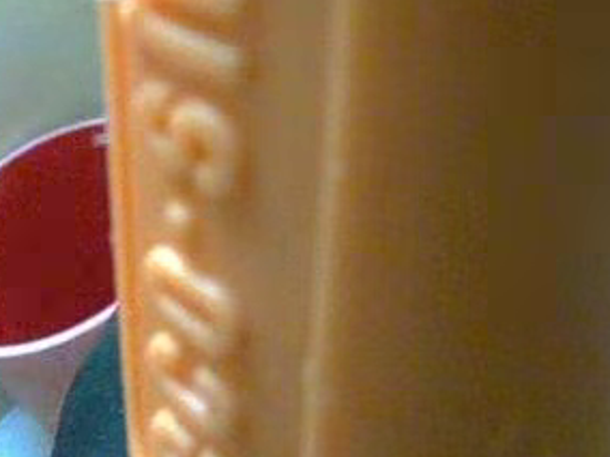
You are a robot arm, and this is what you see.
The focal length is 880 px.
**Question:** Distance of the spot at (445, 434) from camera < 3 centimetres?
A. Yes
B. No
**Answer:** B. No

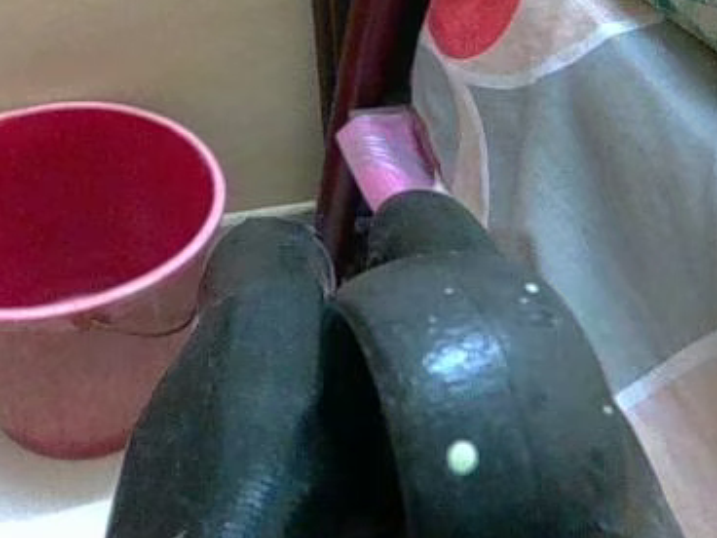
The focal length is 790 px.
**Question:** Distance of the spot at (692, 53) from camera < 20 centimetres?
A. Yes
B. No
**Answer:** B. No

